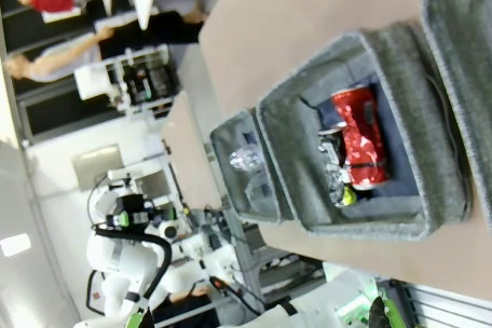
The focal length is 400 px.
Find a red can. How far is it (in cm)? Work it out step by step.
Position in the image: (355, 103)
Endpoints: (351, 89), (370, 189)
Size in pixels = √((370 - 351)² + (189 - 89)²) = 102 px
Actual size ≈ 12.5 cm
Distance = focal length · actual size / size in pixels = 400 · 12.5 / 102 = 49.0 cm
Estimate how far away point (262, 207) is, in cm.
94.3
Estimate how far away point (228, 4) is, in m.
0.763
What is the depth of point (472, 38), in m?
0.262
